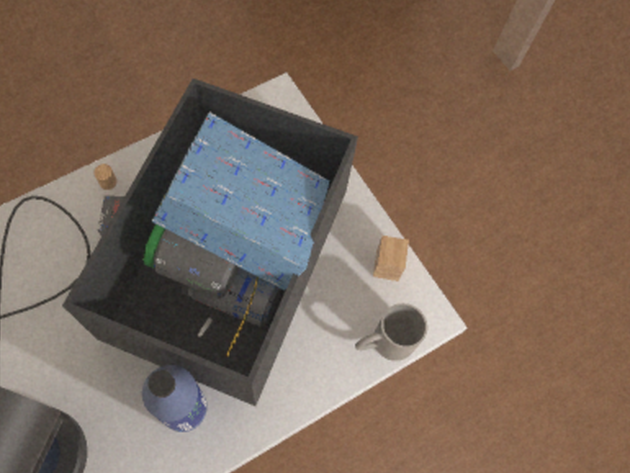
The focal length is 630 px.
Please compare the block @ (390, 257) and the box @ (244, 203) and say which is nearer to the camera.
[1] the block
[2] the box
[2] the box
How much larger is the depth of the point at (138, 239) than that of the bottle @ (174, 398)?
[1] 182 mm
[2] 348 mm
[1] 182 mm
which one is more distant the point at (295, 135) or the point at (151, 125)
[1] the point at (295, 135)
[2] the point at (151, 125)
[2] the point at (151, 125)
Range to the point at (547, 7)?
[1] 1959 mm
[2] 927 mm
[1] 1959 mm
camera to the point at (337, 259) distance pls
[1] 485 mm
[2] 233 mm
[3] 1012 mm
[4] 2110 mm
[3] 1012 mm
